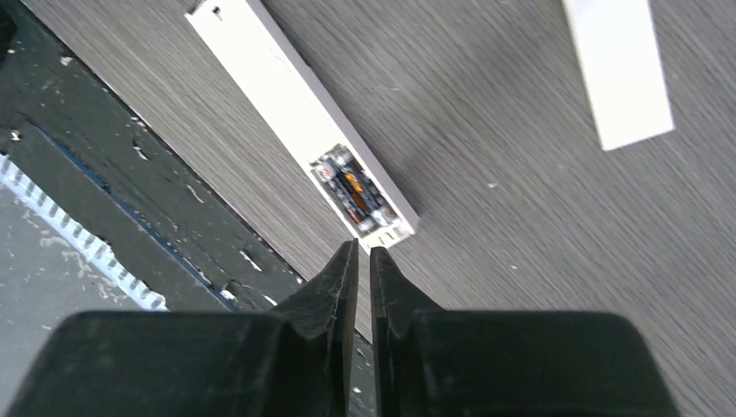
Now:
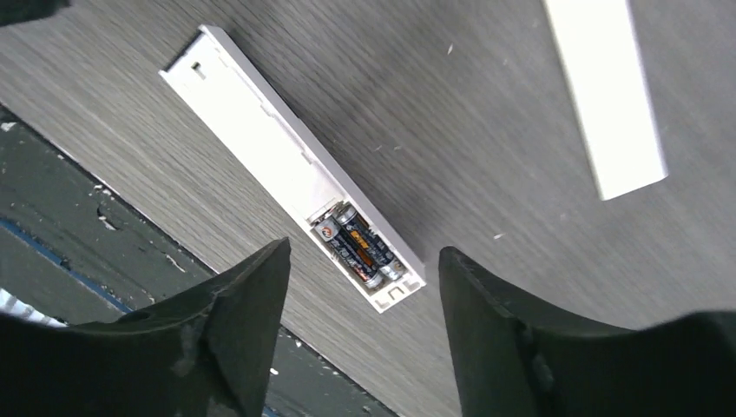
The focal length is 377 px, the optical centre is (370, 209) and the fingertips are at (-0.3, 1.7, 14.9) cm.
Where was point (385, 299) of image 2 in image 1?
[376, 243]
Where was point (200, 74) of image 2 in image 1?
[219, 17]
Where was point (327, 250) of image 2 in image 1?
[325, 191]
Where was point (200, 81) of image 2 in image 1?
[219, 22]
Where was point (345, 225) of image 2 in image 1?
[342, 167]
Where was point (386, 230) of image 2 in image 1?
[380, 176]
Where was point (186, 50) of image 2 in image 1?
out of view
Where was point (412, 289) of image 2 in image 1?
[401, 236]
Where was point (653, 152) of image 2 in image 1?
[661, 102]
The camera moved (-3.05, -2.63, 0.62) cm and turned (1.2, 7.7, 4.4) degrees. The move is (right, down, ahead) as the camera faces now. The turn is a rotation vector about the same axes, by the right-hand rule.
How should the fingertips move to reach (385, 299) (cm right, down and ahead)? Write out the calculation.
In image 1: (376, 243)
Lens distortion: small
Without the rotation = (376, 243) rotated by (-1.2, -7.7, -4.4) degrees = (328, 253)
Shift in x = 328 - 385 = -57 px
Pixels from centre = 328 - 370 = -42 px
Depth = (focal length * move right - pixels from centre * move ahead) / shift = (377 * (-3.05) - (-42) * 0.62) / (-57) = (-1149.85 - (-26.04)) / (-57) = -1123.81 / (-57) = 19.7 cm
Right of the camera = (x - centre x) * depth / focal length = (385 - 370) * 19.7 / 377 = 0.8 cm
Down from the camera = (y - centre y) * depth / focal length = (299 - 209) * 19.7 / 377 = 4.7 cm
From the fingertips = (right, down, depth) - fingertips = (0.8, 4.7, 19.7) - (-0.3, 1.7, 14.9) = (1.1, 3.0, 4.8) cm
Between the fingers? no
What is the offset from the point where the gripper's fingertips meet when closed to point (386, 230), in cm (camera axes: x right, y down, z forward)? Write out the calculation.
In image 1: (380, 176)
Lens distortion: small
Without the rotation = (380, 176) rotated by (-1.2, -7.7, -4.4) degrees = (327, 185)
Shift in x = 327 - 386 = -59 px
Pixels from centre = 327 - 370 = -43 px
Depth = (focal length * move right - pixels from centre * move ahead) / shift = (377 * (-3.05) - (-43) * 0.62) / (-59) = (-1149.85 - (-26.66)) / (-59) = -1123.19 / (-59) = 19.0 cm
Right of the camera = (x - centre x) * depth / focal length = (386 - 370) * 19.0 / 377 = 0.8 cm
Down from the camera = (y - centre y) * depth / focal length = (230 - 209) * 19.0 / 377 = 1.1 cm
From the fingertips = (right, down, depth) - fingertips = (0.8, 1.1, 19.0) - (-0.3, 1.7, 14.9) = (1.1, -0.6, 4.1) cm
Between the fingers? no
